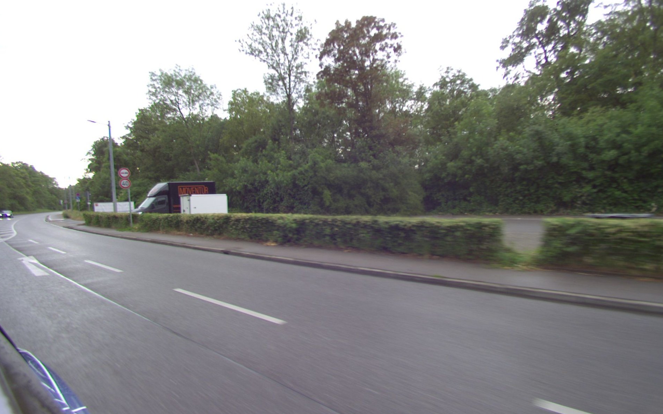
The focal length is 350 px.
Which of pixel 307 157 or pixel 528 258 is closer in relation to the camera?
pixel 528 258

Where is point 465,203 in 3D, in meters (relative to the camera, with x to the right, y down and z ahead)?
(9.46, -0.26, 24.73)

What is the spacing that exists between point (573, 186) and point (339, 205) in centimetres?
1529

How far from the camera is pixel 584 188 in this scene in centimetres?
2054

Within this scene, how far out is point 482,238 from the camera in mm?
7435

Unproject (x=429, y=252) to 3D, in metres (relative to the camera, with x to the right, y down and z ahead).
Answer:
(2.29, 1.03, 8.19)

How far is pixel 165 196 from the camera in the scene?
25001 millimetres

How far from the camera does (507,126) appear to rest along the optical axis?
27448 millimetres

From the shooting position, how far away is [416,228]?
27.4ft

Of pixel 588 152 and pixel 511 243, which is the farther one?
pixel 588 152

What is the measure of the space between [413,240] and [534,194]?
56.0 ft

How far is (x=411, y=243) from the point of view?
8.52 meters

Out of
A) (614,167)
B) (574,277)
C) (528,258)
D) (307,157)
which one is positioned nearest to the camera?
(574,277)

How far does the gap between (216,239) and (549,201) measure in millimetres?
19325

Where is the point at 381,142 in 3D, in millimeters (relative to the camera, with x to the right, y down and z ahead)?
(4144, -5231, 29182)

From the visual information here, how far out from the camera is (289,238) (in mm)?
11476

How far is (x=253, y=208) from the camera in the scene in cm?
3500

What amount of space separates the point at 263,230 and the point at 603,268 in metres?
9.53

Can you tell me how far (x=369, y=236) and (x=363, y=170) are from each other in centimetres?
1963

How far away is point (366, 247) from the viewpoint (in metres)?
9.39

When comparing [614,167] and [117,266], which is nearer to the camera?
[117,266]

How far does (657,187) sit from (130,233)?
28527mm

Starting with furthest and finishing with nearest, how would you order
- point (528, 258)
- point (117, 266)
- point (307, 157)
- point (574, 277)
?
1. point (307, 157)
2. point (117, 266)
3. point (528, 258)
4. point (574, 277)
